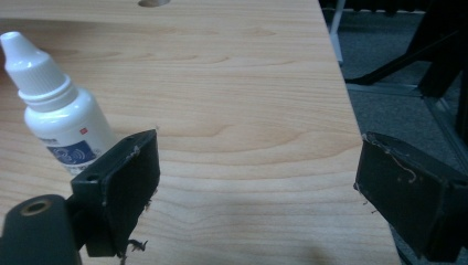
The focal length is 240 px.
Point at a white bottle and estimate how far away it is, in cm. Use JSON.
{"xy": [65, 120], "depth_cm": 11.2}
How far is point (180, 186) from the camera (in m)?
0.14
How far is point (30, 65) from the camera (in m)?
0.10
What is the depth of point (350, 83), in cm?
123.0
